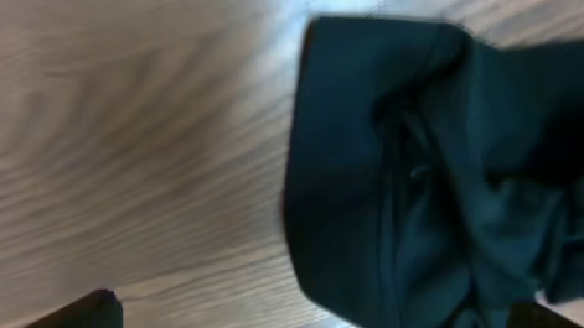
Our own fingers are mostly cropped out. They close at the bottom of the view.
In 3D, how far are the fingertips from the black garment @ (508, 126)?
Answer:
From the end effector fingertips to the black garment @ (508, 126) it is 17 centimetres.
